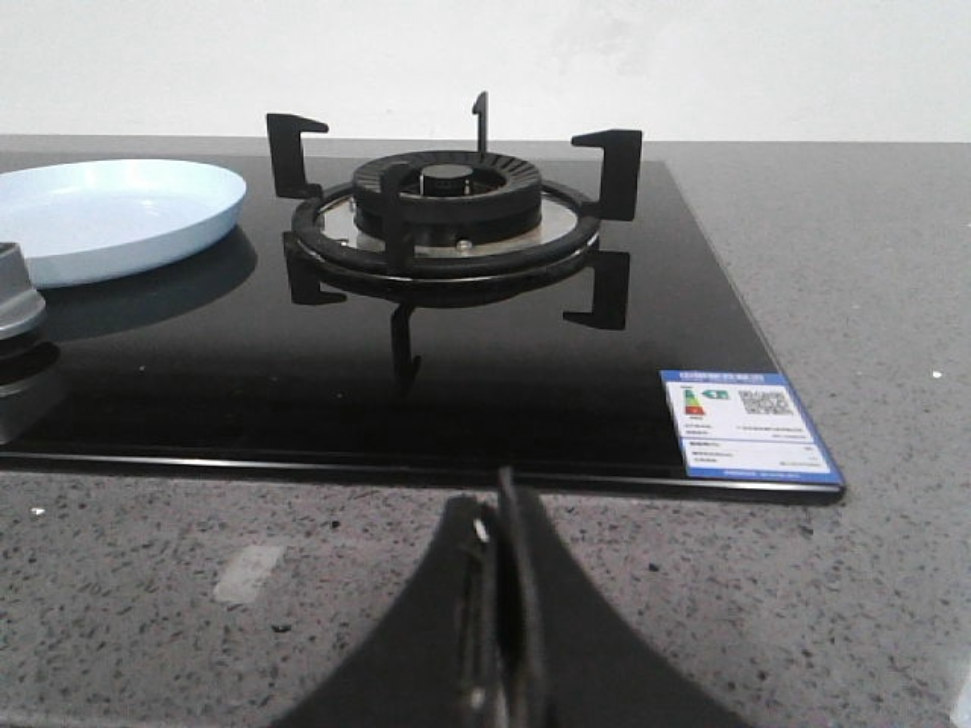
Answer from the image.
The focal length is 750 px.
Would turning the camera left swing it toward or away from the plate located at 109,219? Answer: Toward.
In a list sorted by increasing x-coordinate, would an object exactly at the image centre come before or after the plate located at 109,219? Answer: After.
